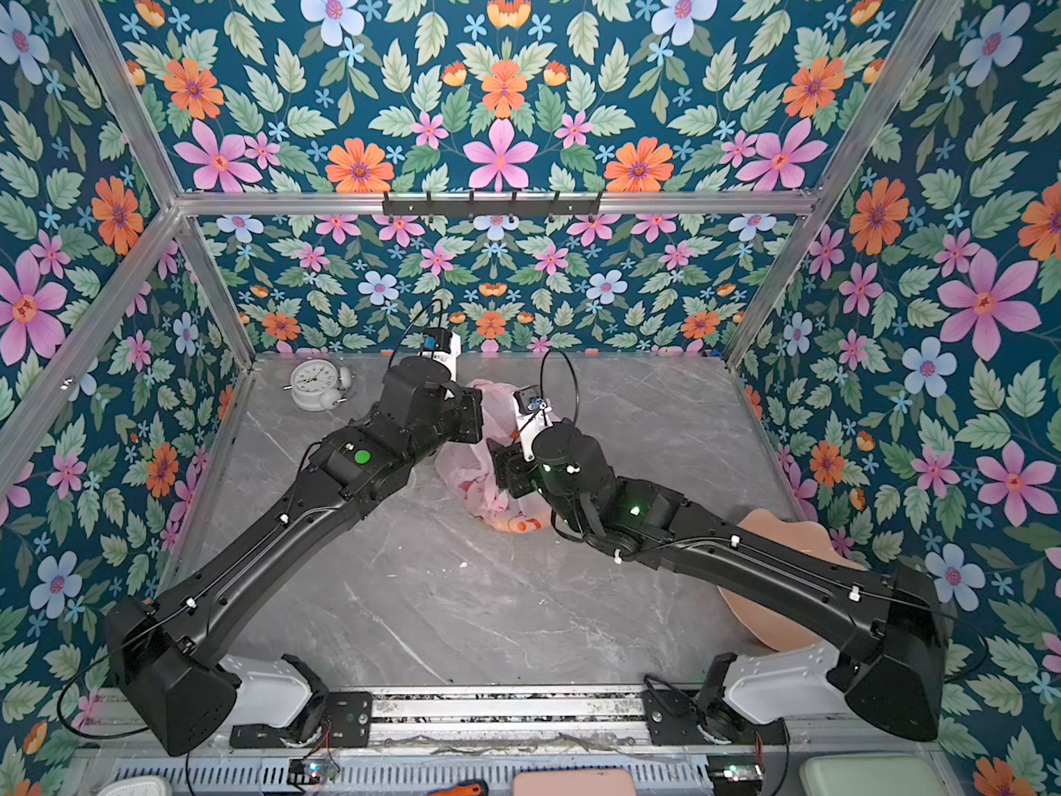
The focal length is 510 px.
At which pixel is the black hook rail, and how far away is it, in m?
(471, 208), 0.939 m
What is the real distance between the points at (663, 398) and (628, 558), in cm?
71.7
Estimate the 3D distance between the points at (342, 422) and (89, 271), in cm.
51.7
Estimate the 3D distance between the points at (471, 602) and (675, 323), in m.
0.789
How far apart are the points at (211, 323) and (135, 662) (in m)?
0.843
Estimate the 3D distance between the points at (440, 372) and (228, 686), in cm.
34.9
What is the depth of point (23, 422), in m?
0.619
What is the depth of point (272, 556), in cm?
44.5
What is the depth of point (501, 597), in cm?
87.7
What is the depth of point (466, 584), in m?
0.889
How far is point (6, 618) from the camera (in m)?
0.635
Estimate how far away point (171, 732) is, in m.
0.414
